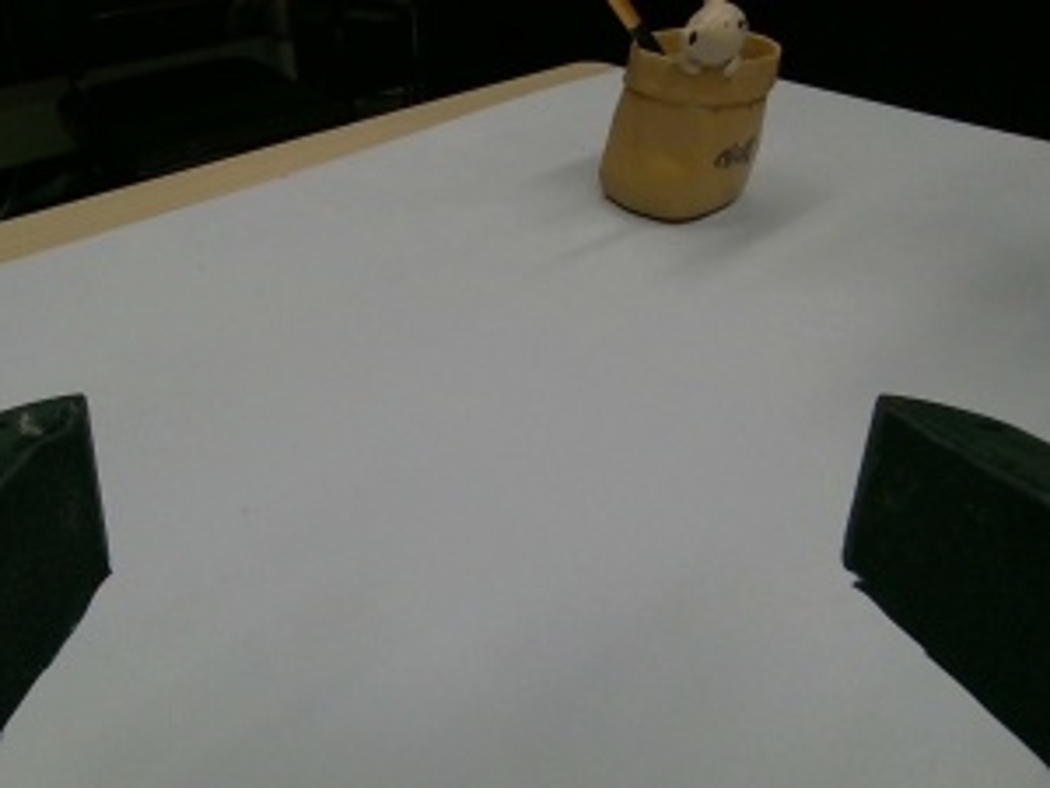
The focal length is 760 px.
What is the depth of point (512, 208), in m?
0.415
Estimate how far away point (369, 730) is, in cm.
18.8
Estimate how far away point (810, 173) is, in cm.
44.9
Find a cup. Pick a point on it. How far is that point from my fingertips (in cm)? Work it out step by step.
Where the fingertips would meet: at (491, 434), depth: about 11.2 cm
Cup: at (687, 113), depth: about 36.6 cm
Forward = object depth - fingertip depth = 36.6 - 11.2 = 25.4 cm
Right of the fingertips: about 11.8 cm
Down from the fingertips: about -15.1 cm
Distance = sqrt(forward^2 + right^2 + down^2) = sqrt(25.4^2 + 11.8^2 + (-15.1)^2) = 31.8 cm
